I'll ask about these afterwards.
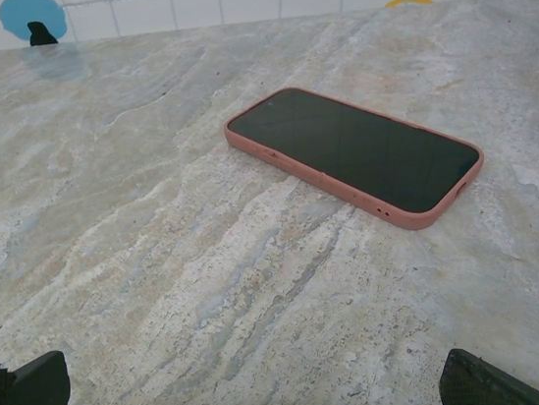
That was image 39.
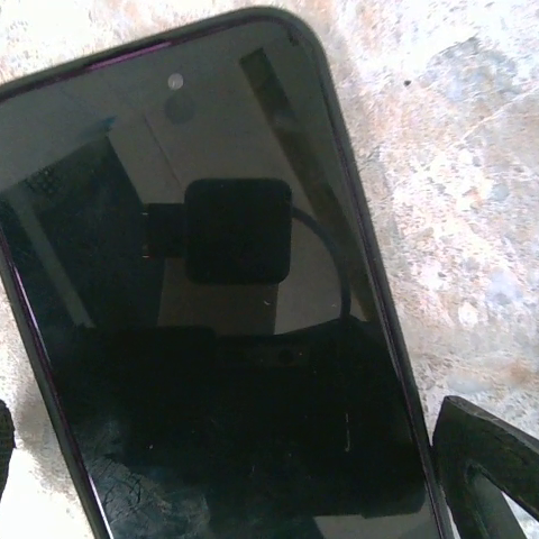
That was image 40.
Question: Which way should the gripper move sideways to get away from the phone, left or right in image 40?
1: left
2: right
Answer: 2: right

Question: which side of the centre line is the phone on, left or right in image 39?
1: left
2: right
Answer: 2: right

